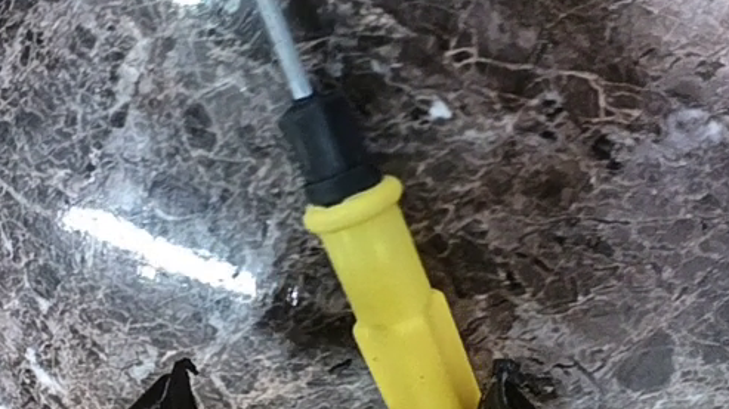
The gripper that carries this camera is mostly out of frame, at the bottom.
Verify: TCP axis passes within 4 cm of the screwdriver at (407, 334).
Yep.
